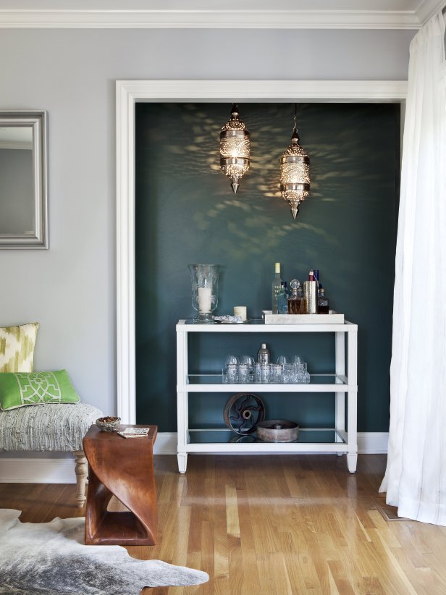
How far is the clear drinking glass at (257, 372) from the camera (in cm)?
388.5
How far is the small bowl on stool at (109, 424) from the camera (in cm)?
294.3
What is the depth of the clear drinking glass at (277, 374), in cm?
388.5
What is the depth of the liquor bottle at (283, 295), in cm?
402.7
